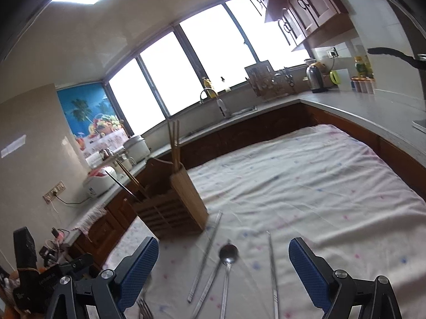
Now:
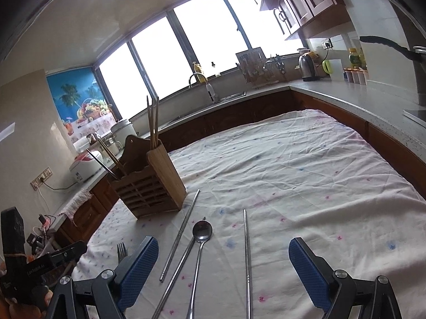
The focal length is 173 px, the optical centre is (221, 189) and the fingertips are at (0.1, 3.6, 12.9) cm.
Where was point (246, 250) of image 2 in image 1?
[272, 271]
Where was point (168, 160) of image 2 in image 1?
[190, 184]
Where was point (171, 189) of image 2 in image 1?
[194, 213]
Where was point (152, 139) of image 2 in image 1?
[175, 163]
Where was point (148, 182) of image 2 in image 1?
[171, 205]
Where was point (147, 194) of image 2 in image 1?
[170, 216]
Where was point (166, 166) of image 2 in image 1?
[188, 190]
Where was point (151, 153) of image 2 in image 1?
[174, 178]
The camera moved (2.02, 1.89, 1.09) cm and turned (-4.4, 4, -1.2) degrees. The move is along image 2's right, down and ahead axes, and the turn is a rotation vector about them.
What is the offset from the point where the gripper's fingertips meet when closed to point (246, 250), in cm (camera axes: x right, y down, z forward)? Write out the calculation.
Match in image 1: (272, 271)
Lens distortion: too large to triangulate
Depth ~ 21.2 cm
Right of the camera ~ 3.2 cm
Down from the camera ~ 7.9 cm
From the fingertips = (right, down, depth) - fingertips = (3.2, 7.9, 21.2) - (0.1, 3.6, 12.9) = (3.1, 4.3, 8.3) cm
Between the fingers? no
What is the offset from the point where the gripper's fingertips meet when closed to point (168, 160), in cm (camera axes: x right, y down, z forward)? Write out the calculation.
Match in image 1: (190, 184)
Lens distortion: small
With the camera's turn undone = (190, 184) rotated by (4.4, -4, 1.2) degrees = (177, 170)
Shift in y = 170 - 160 = 10 px
Pixels from centre = 170 - 189 = -19 px
Depth = (focal length * move down - pixels from centre * move ahead) / shift = (173 * 1.89 - (-19) * 1.09) / 10 = (326.97 - (-20.71)) / 10 = 347.68 / 10 = 34.8 cm
Right of the camera ~ -11.3 cm
Down from the camera ~ -6.1 cm
From the fingertips = (right, down, depth) - fingertips = (-11.3, -6.1, 34.8) - (0.1, 3.6, 12.9) = (-11.4, -9.7, 21.9) cm
Between the fingers? no
